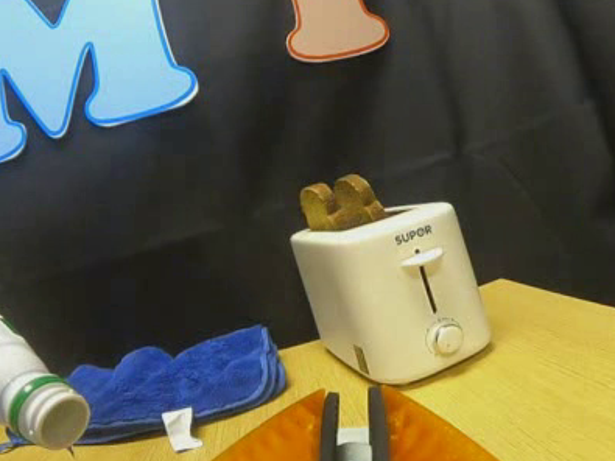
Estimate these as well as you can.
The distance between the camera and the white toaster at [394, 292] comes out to 16.9 inches.
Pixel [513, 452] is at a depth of 10.7 inches.
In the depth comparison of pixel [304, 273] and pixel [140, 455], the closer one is pixel [140, 455].
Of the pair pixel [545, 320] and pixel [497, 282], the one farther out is pixel [497, 282].
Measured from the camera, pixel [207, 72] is 27.0 inches away.
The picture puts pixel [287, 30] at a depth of 28.1 inches.
